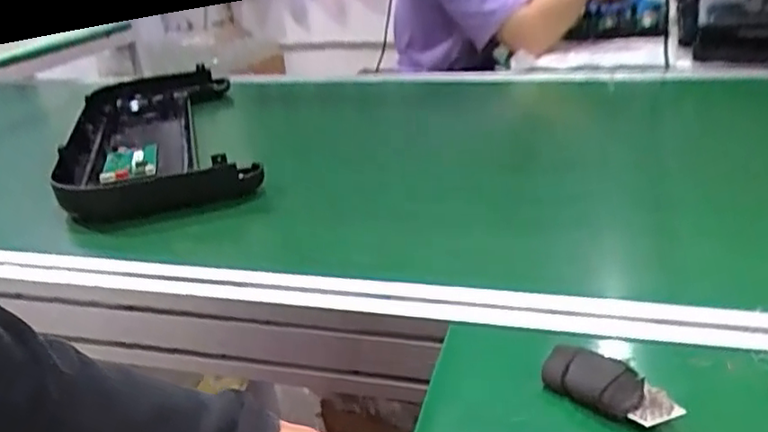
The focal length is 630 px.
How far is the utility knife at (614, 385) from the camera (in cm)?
34.1
